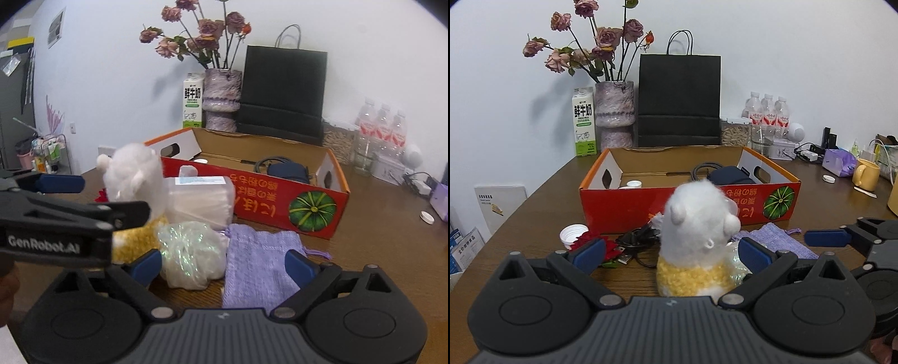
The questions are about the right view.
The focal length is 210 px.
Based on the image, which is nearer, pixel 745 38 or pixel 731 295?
pixel 731 295

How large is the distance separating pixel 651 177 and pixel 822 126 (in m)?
0.83

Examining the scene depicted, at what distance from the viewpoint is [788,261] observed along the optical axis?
0.273ft

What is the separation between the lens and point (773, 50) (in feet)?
2.05

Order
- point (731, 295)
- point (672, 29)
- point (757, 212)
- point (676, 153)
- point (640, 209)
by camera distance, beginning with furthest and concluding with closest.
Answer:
point (672, 29), point (676, 153), point (757, 212), point (640, 209), point (731, 295)

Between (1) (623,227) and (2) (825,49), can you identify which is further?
(2) (825,49)

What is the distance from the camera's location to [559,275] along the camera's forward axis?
75mm

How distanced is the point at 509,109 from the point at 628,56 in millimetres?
567

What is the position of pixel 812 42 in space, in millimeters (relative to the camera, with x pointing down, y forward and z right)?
(-631, 591, 611)

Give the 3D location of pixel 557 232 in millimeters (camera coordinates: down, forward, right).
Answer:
(70, 284, -178)

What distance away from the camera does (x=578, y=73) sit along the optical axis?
63.9cm

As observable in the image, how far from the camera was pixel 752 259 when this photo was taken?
0.383ft

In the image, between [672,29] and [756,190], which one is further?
[672,29]

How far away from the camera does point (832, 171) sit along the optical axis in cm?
55.3

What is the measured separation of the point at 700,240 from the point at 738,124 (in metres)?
0.59

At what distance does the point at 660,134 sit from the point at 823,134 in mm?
757

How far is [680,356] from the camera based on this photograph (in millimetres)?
37

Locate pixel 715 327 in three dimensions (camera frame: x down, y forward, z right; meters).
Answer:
(0.038, 0.047, 0.012)

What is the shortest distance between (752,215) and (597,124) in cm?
54.1

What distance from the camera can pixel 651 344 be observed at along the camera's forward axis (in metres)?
0.04

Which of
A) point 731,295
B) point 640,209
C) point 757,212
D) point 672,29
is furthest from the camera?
point 672,29

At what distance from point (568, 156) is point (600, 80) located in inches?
13.64

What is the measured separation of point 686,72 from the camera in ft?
1.87
